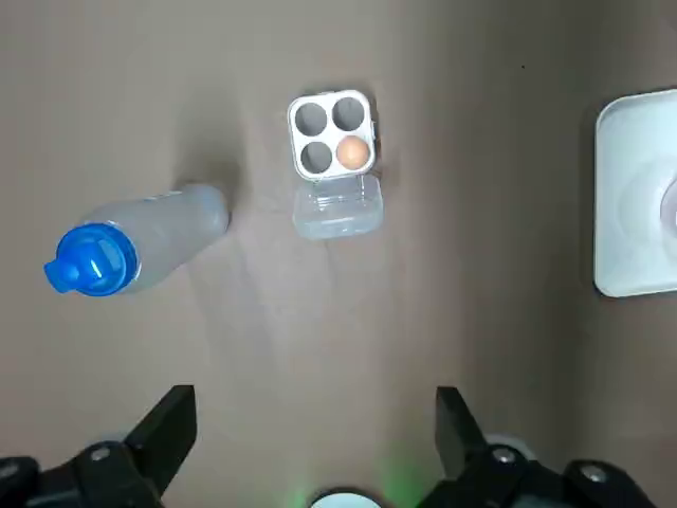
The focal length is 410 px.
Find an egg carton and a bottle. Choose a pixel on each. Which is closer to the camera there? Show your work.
Egg carton: at (321, 119), depth ≈ 51.6 cm
Bottle: at (128, 243), depth ≈ 34.3 cm
Depths: 34.3 < 51.6
Closer to the camera: bottle
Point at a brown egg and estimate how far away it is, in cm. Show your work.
Position in the image: (351, 150)
Edges: (341, 164), (364, 140)
Span in the image = √((364 - 341)² + (164 - 140)²) = 33 px
Actual span ≈ 4.0 cm
Depth = focal length × actual span / span in the image = 410 × 4.0 / 33 = 49.7 cm
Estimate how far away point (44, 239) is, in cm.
58.9
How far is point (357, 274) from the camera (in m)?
0.589
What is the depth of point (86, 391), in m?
0.652
